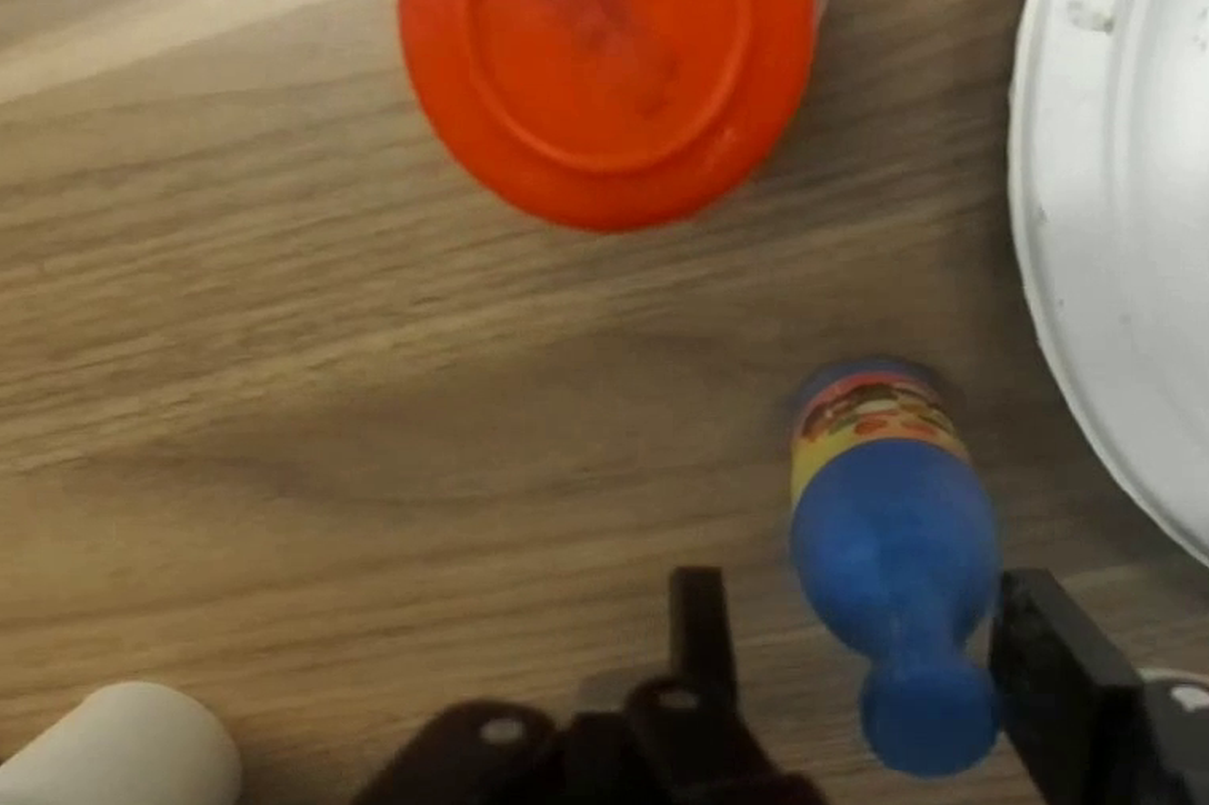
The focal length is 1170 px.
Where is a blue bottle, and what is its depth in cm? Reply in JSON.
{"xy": [896, 541], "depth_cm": 16.4}
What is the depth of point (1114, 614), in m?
0.25
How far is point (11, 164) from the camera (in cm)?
23.9
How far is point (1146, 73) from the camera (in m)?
0.21
